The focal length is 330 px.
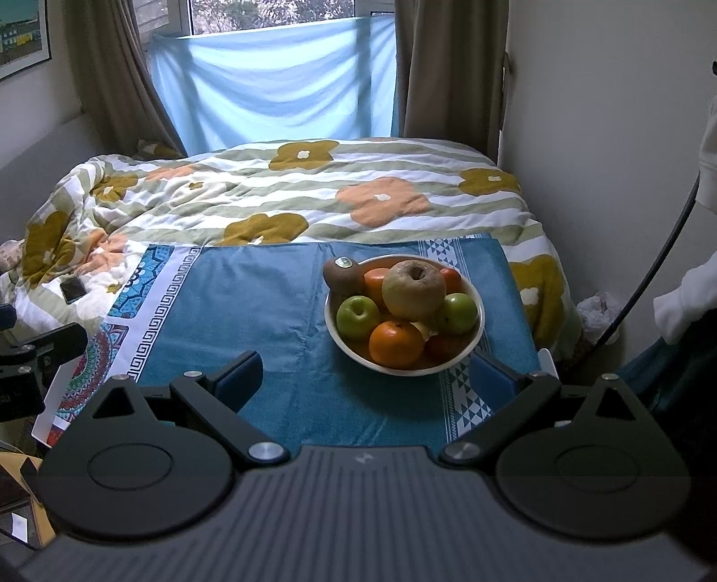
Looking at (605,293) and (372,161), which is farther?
(372,161)

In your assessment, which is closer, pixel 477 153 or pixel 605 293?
pixel 605 293

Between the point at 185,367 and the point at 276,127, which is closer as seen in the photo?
the point at 185,367

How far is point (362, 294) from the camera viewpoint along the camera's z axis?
0.42 m

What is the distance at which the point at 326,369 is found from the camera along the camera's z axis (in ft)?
1.25

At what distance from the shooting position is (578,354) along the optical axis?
0.77m

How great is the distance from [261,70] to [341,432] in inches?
66.10

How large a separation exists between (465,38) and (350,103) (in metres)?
0.68

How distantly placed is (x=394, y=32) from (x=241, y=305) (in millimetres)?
1528

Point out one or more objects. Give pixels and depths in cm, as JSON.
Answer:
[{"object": "big yellow-brown apple", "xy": [415, 289], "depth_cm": 35.4}, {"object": "green apple", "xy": [357, 317], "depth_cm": 37.8}, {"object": "fruit bowl", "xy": [478, 323], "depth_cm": 38.7}, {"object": "kiwi", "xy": [343, 276], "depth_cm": 40.6}, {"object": "bed", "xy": [314, 193], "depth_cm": 105.9}, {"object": "orange", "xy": [395, 344], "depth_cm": 34.9}]

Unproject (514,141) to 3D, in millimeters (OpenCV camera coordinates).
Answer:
(679, -598, 1299)

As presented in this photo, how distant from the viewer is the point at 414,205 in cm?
99.6

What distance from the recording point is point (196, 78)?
4.509 ft

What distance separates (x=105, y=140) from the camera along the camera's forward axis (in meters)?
1.34

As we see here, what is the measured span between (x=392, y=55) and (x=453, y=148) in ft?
1.98

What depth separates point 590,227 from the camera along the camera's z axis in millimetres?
847

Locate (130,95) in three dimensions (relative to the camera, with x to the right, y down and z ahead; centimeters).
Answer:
(-124.0, -96.1, 127.0)

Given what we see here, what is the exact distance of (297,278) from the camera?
500 millimetres
